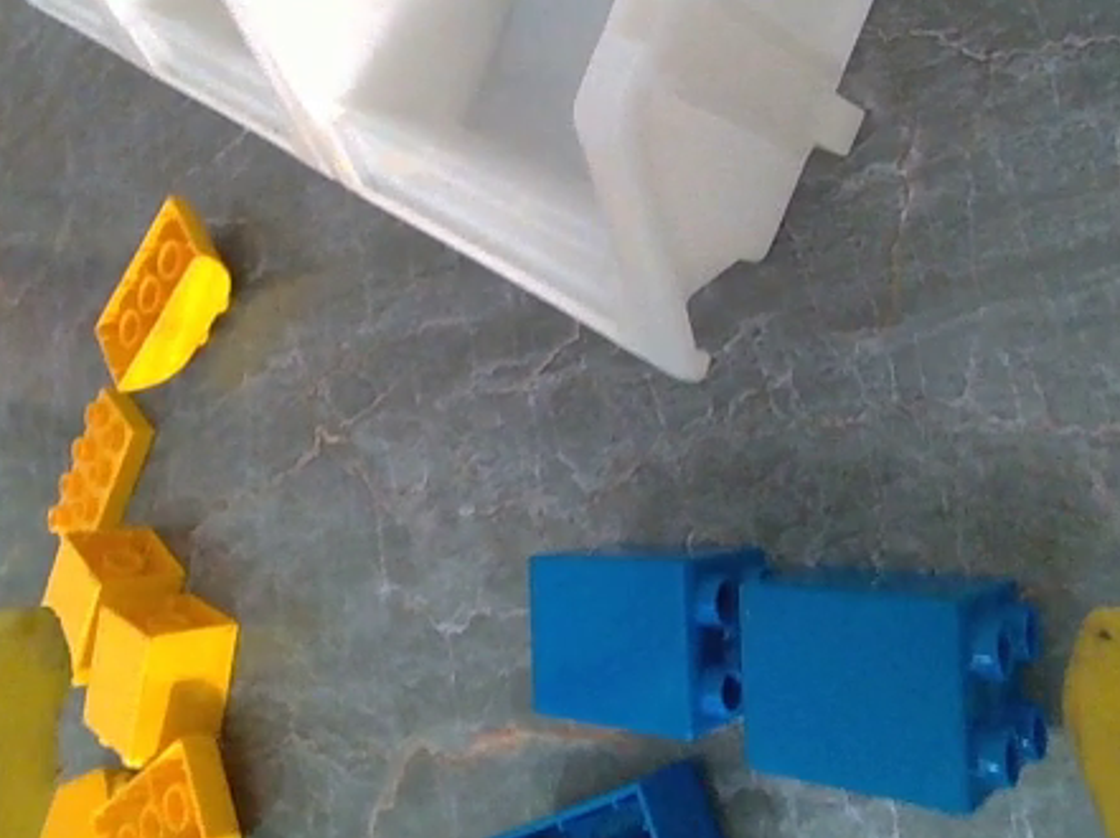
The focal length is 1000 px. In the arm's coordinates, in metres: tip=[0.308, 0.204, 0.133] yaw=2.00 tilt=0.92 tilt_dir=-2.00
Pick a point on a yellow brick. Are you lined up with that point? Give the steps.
Yellow brick: at (102, 565)
Spot straight below the gripper: (936, 579)
Error right in the image ≈ -0.282 m
Error up in the image ≈ -0.013 m
Image right, in the arm's axes = (cos(yaw), sin(yaw)) = (cos(2.00), sin(2.00)) = (-0.416, 0.909)
Image up, in the arm's axes = (-sin(yaw), cos(yaw)) = (-0.909, -0.416)
Move = error right × image right + error up × image up = -0.282 × (-0.416, 0.909) + (-0.013) × (-0.909, -0.416) = (0.129, -0.251) m
New position = tip + move = (0.308, 0.204) + (0.129, -0.251) = (0.437, -0.047) m
Distance to move = √(0.129² + (-0.251)²) = 0.282 m
Lined up (within 0.02 m)? 0.282 ≥ 0.02, so no
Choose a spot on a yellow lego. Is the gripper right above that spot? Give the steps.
Yellow lego: at (168, 298)
Spot straight below the gripper: (936, 579)
Error right in the image ≈ -0.250 m
Error up in the image ≈ 0.075 m
Image right, in the arm's axes = (cos(yaw), sin(yaw)) = (cos(2.00), sin(2.00)) = (-0.416, 0.909)
Image up, in the arm's axes = (-sin(yaw), cos(yaw)) = (-0.909, -0.416)
Move = error right × image right + error up × image up = -0.250 × (-0.416, 0.909) + 0.075 × (-0.909, -0.416) = (0.036, -0.258) m
New position = tip + move = (0.308, 0.204) + (0.036, -0.258) = (0.344, -0.054) m
Distance to move = √(0.036² + (-0.258)²) = 0.260 m
Lined up (within 0.02 m)? 0.260 ≥ 0.02, so no
